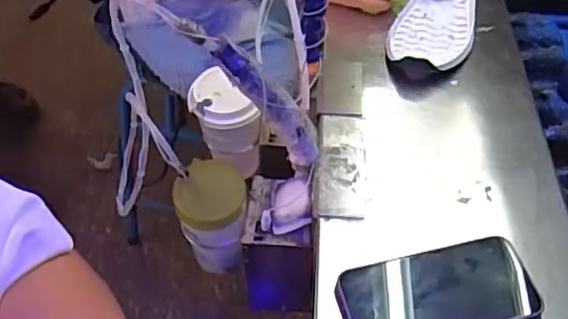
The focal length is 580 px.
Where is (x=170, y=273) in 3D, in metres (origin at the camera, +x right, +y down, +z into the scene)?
(-0.258, 0.260, 1.328)

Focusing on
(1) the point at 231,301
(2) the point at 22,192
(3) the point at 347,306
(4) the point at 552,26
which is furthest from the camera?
(1) the point at 231,301

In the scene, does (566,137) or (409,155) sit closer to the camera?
(409,155)

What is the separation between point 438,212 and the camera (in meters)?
0.56

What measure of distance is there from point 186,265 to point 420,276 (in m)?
0.96

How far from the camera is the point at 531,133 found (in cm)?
61.4

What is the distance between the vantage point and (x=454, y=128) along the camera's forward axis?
0.62m

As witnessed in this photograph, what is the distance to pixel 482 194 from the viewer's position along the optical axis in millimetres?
569

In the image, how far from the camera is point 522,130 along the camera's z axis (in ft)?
2.03

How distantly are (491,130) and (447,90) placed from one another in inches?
2.95

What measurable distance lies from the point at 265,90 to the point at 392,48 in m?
0.24

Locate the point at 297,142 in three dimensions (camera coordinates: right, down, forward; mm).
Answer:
(14, -17, 569)

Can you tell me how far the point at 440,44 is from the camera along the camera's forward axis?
0.71 metres

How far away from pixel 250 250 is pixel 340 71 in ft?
0.77

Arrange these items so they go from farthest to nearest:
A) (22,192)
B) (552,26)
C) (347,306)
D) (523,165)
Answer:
(552,26) → (523,165) → (347,306) → (22,192)

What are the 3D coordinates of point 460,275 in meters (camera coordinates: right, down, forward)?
(0.151, 0.100, 0.494)

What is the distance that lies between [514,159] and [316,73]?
0.790 ft

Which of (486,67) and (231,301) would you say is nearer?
(486,67)

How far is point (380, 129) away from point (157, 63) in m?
0.42

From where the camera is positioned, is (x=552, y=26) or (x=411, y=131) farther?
(x=552, y=26)

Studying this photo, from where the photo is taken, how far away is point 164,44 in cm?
85.3

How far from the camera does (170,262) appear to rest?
136.0 cm

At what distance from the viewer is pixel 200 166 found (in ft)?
2.03
